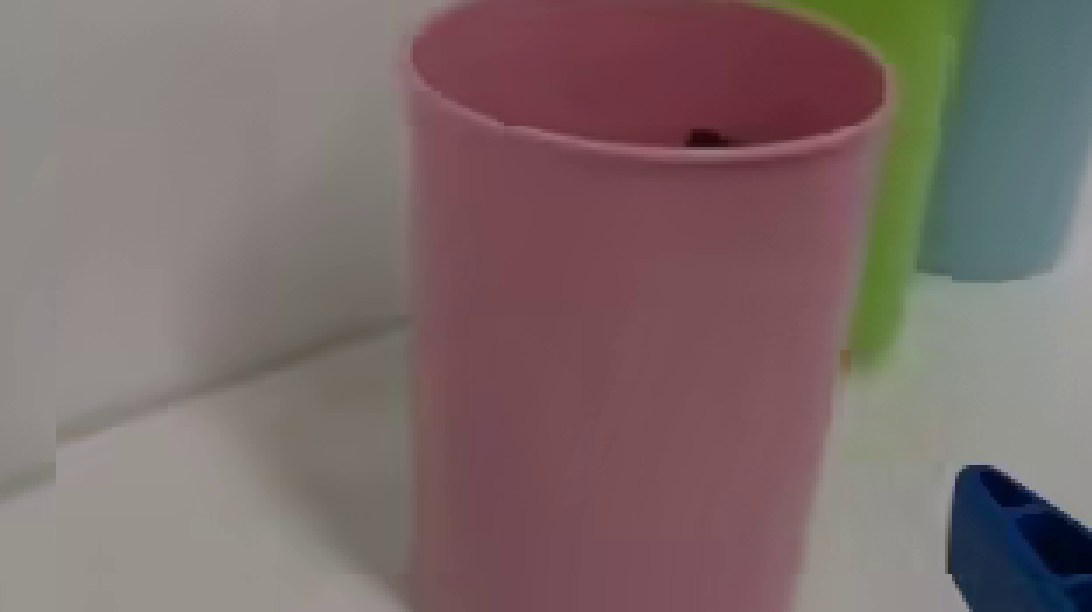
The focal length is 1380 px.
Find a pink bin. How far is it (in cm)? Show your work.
Position in the image: (624, 393)
Opposite edges: (418, 351), (838, 351)
Size in pixels = 838 - 418 = 420 px
Actual size ≈ 14.2 cm
Depth = focal length * actual size / size in pixels = 1380 * 14.2 / 420 = 46.7 cm
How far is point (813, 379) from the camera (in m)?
0.461
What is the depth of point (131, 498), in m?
0.592
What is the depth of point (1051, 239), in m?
0.780
